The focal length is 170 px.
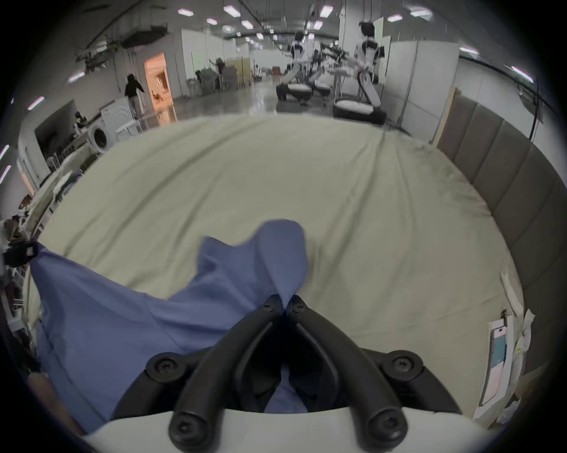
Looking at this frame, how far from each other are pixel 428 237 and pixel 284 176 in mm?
290

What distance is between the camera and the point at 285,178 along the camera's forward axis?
1.002 feet

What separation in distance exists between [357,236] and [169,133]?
2.576 feet

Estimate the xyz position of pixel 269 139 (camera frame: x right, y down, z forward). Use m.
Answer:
(-0.038, -0.241, 0.424)

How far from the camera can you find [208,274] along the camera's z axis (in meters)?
0.16

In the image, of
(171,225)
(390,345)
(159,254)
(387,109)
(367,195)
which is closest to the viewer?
(390,345)

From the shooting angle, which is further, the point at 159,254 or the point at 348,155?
the point at 348,155

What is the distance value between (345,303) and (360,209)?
15.7 centimetres

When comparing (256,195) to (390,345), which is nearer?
(390,345)

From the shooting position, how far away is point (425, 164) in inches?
16.11

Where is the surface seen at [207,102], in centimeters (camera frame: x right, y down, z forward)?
(-216.7, -356.5, 362.1)

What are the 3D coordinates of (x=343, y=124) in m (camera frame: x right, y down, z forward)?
(0.238, -0.404, 0.561)

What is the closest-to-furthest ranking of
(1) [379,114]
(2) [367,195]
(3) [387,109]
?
(2) [367,195], (1) [379,114], (3) [387,109]

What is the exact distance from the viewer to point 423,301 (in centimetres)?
16.0

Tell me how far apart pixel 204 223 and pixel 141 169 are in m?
0.35

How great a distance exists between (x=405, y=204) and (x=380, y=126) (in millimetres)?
2236

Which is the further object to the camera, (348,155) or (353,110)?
(353,110)

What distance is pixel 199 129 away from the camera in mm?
523

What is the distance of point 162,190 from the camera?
28.7 cm

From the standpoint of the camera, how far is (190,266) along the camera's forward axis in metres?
0.19

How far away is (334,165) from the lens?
34.3 cm

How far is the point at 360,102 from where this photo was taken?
1671mm

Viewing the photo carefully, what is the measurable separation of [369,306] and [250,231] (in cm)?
18.0
